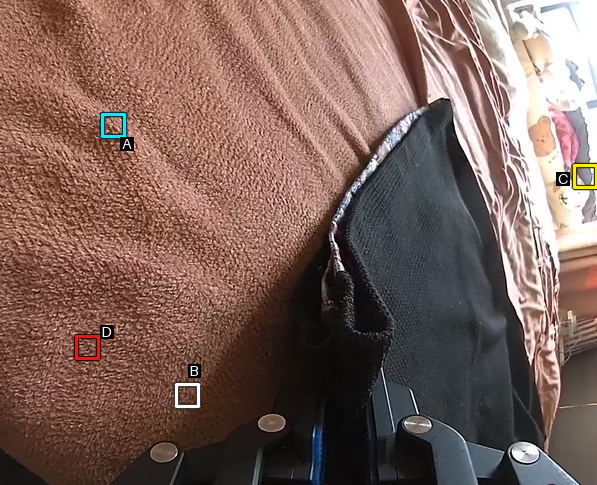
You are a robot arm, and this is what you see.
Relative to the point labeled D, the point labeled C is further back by 54.2 in.
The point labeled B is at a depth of 3.4 in.
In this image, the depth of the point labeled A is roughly 3.3 in.
